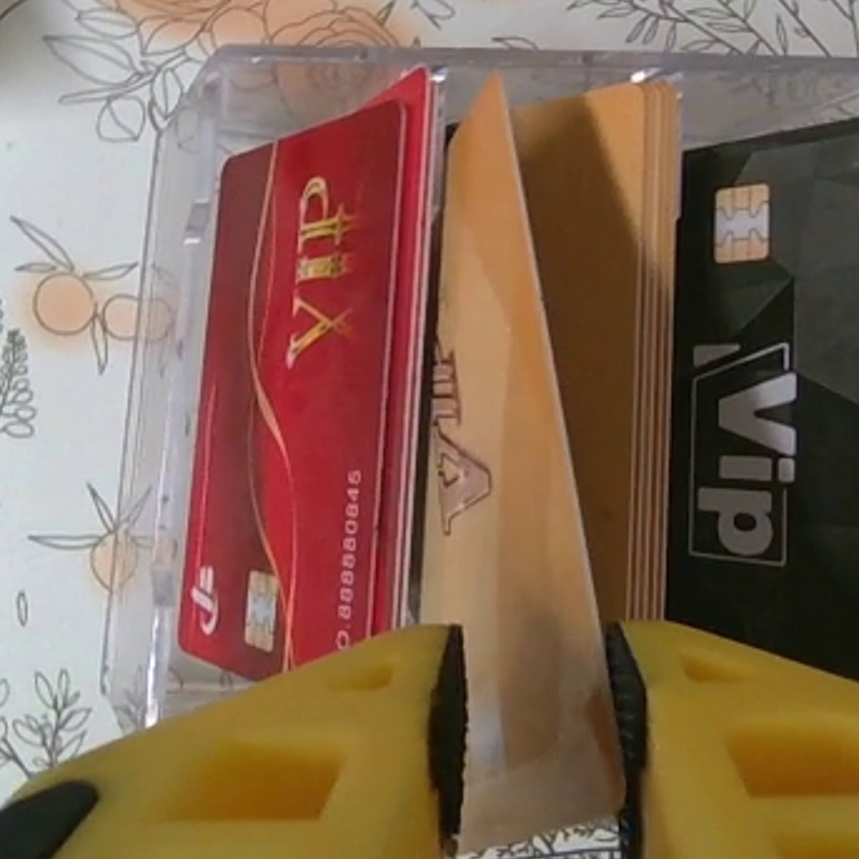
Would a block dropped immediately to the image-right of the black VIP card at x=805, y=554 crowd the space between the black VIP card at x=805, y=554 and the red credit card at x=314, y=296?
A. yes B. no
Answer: B. no
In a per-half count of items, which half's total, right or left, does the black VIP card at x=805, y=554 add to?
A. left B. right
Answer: B. right
